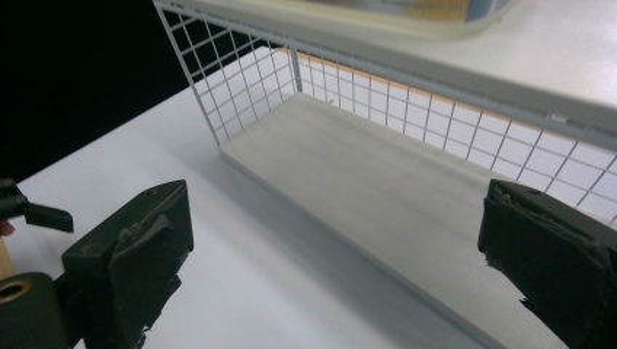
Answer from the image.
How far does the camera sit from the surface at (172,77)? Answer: approximately 72.4 centimeters
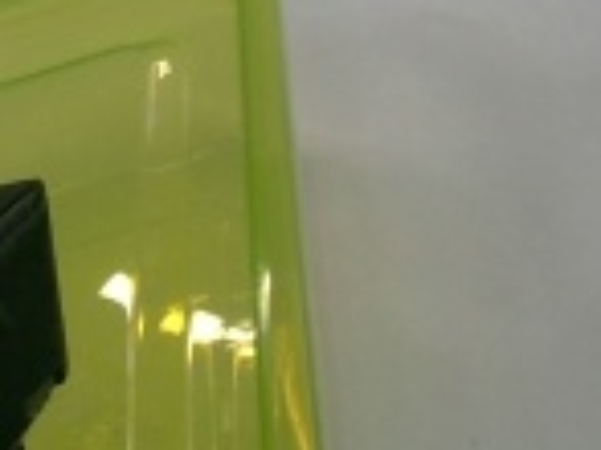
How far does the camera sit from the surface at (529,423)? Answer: approximately 15.0 centimeters
